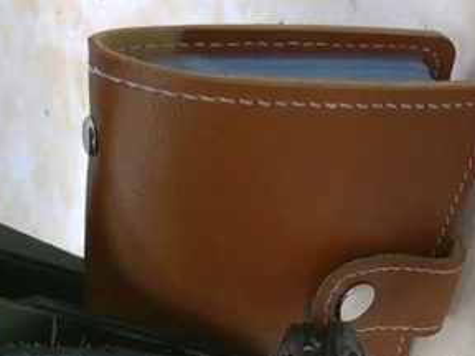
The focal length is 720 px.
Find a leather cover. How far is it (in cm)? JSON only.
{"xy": [277, 187], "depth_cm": 12.5}
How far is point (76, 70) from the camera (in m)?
0.28
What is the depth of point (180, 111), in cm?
11.2
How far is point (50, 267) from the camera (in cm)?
13.2
